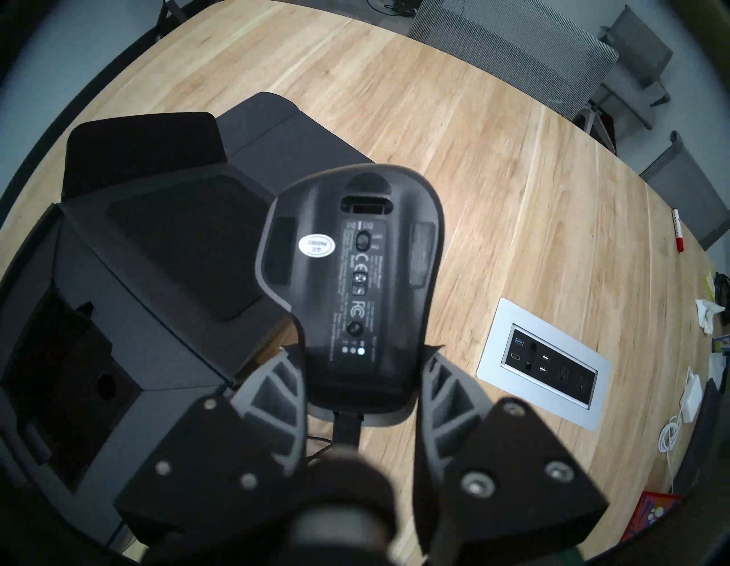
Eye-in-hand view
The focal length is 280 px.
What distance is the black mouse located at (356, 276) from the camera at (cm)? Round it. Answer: 11 centimeters
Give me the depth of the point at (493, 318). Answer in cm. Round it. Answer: 38 centimeters
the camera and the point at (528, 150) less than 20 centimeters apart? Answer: nope
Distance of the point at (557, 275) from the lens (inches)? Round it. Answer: 16 inches
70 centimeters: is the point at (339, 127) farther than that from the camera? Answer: nope
